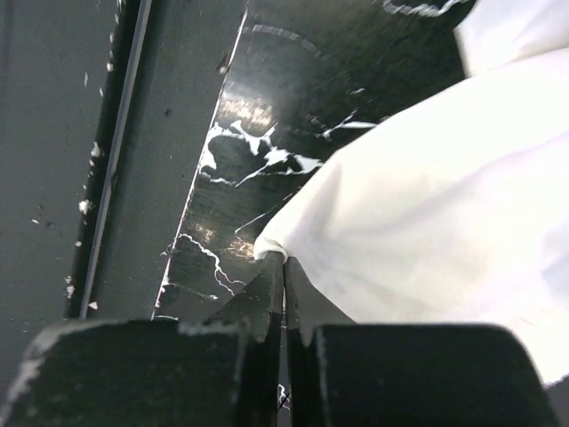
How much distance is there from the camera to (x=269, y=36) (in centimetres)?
13.1

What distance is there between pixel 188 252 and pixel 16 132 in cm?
8.8

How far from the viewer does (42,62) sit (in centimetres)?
13.5

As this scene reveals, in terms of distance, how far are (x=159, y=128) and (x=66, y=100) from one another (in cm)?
3.8

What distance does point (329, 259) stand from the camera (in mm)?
159

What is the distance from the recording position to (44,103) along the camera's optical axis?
0.141 meters

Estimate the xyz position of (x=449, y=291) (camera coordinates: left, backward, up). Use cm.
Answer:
(-7.4, -15.9, -3.4)

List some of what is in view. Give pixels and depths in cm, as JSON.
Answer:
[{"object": "underwear", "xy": [427, 197], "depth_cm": 14.6}]

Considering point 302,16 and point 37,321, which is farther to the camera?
point 37,321

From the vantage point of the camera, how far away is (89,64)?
0.135 m

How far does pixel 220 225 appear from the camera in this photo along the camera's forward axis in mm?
161

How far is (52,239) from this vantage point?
0.166 meters

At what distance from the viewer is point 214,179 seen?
0.153m

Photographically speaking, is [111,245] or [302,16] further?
[111,245]

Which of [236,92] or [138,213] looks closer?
[236,92]

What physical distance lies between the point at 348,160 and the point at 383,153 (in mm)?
14

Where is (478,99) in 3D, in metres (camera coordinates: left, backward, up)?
(-0.072, -0.131, 0.045)

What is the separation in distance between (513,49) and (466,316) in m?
0.115
